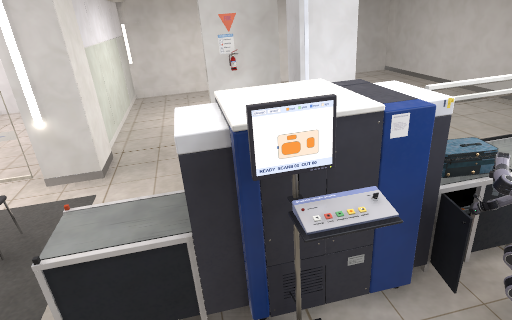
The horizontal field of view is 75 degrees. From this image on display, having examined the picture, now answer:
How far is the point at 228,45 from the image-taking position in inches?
223.50

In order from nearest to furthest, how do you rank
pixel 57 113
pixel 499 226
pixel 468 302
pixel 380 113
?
pixel 380 113 < pixel 468 302 < pixel 499 226 < pixel 57 113

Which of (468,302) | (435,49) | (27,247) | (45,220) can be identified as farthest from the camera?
(435,49)

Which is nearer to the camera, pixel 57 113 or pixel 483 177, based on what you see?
pixel 483 177

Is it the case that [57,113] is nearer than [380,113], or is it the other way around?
[380,113]

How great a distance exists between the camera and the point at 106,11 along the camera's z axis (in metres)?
7.228

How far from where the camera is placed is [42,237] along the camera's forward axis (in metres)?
3.506

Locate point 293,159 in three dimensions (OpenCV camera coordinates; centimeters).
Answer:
(17.5, -0.2, 156.7)

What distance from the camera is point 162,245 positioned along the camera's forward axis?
205.5 cm

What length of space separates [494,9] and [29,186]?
8.916 m

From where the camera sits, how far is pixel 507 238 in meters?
2.746

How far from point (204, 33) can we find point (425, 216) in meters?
4.487

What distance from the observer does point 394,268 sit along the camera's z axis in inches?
93.94

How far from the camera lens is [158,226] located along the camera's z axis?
7.218ft

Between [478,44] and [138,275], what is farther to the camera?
[478,44]

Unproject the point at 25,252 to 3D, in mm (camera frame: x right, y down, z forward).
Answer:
(-2254, 905, 3291)

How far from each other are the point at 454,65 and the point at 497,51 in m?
1.161

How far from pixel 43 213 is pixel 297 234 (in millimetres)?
3466

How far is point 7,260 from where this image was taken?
3.196m

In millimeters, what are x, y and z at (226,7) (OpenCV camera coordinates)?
(-478, -2471, 5451)

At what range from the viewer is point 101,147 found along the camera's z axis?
4.859 metres

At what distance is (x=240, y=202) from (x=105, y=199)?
287.2cm

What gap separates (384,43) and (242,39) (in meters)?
6.584
